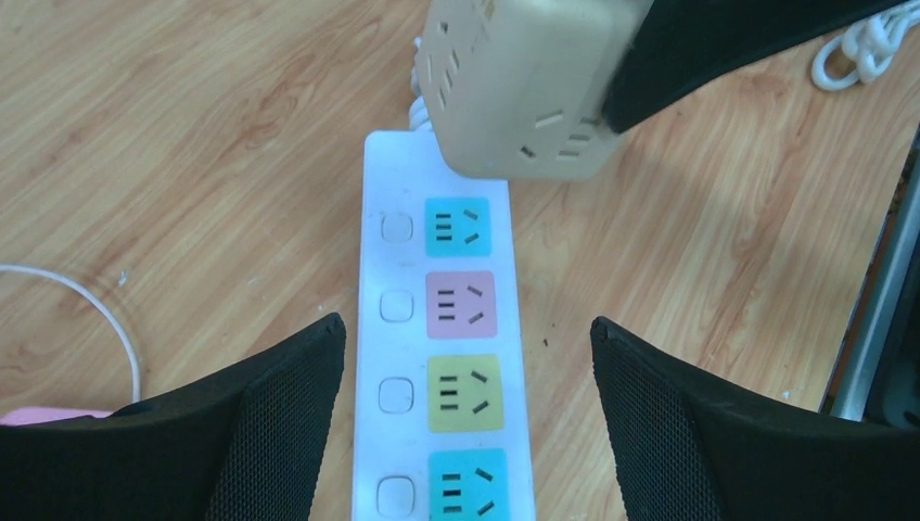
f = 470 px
Q: Estimate the distance from the fingertips to the white power strip at pixel (442, 431). (in centimeters)
A: 8.1 centimeters
